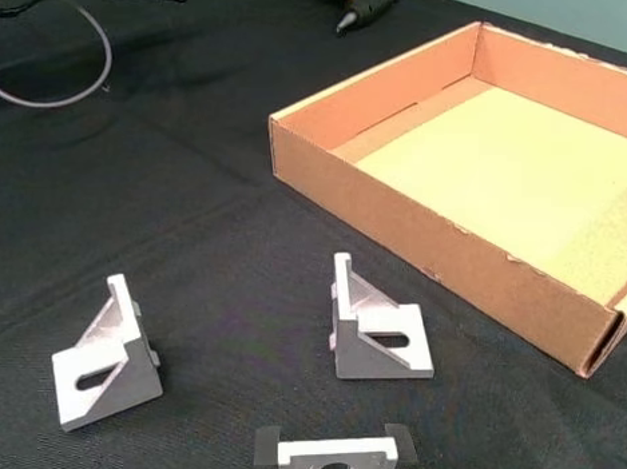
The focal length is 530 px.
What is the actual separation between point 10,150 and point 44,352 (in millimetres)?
182

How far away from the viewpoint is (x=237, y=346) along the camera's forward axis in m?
0.23

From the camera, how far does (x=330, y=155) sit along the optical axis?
270mm

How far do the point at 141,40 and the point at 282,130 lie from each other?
0.26 metres

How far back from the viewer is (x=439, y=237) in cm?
24.0

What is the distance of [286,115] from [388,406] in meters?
0.17

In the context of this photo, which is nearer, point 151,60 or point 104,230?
point 104,230

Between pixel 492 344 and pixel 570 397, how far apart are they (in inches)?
1.42

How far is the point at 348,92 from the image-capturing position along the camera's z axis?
32.8 centimetres

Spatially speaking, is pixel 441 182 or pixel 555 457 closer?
pixel 555 457

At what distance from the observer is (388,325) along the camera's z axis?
22.9 cm

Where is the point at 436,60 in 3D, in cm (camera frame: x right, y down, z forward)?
(8.6, -12.1, 37.8)

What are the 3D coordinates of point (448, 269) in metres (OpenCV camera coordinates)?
(0.062, 0.016, 0.246)

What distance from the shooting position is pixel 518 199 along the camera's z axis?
0.30 m

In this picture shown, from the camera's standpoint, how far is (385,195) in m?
0.25

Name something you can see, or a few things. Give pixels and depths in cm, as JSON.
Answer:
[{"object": "box", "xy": [441, 246], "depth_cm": 24.2}]

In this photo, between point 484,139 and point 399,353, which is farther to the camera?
point 484,139

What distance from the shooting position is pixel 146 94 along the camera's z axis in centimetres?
40.2
